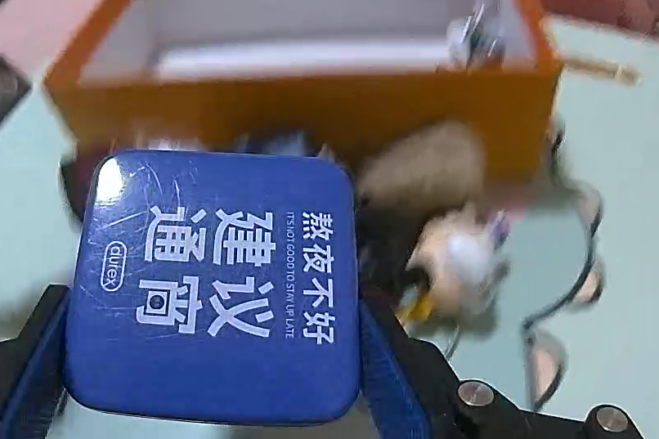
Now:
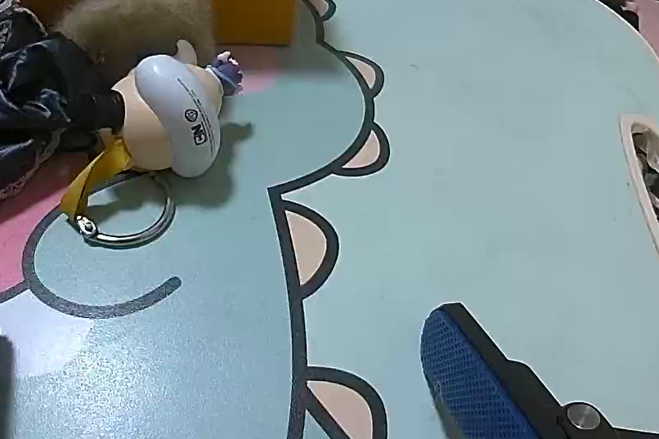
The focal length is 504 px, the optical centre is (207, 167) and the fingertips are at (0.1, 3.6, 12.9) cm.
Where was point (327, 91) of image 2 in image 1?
[562, 226]
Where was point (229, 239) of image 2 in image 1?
[497, 360]
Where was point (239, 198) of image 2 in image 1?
[502, 327]
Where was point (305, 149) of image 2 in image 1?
[547, 282]
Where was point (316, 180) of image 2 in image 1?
[556, 310]
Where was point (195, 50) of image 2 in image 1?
[474, 208]
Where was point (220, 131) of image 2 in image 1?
[493, 279]
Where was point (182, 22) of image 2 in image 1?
[469, 191]
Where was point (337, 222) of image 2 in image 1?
[567, 340]
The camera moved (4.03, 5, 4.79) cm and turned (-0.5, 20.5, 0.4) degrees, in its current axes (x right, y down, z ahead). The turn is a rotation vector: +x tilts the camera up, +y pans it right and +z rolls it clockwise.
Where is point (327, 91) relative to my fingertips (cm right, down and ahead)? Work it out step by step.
In image 1: (562, 226)
Lens distortion: too large to triangulate
Estimated depth ≈ 17.6 cm
Right of the camera = (x − centre x) × depth / focal length = (327 − 207) × 17.6 / 504 = 4.2 cm
Down from the camera = (y − centre y) × depth / focal length = (91 − 167) × 17.6 / 504 = -2.7 cm
From the fingertips = (right, down, depth) − fingertips = (4.2, -2.7, 17.6) − (0.1, 3.6, 12.9) = (4.1, -6.3, 4.7) cm
Between the fingers? no
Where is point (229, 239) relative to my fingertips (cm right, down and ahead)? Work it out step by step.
In image 1: (497, 360)
Lens distortion: too large to triangulate
Estimated depth ≈ 13.5 cm
Right of the camera = (x − centre x) × depth / focal length = (229 − 207) × 13.5 / 504 = 0.6 cm
Down from the camera = (y − centre y) × depth / focal length = (239 − 167) × 13.5 / 504 = 1.9 cm
From the fingertips = (right, down, depth) − fingertips = (0.6, 1.9, 13.5) − (0.1, 3.6, 12.9) = (0.5, -1.7, 0.6) cm
Between the fingers? maybe
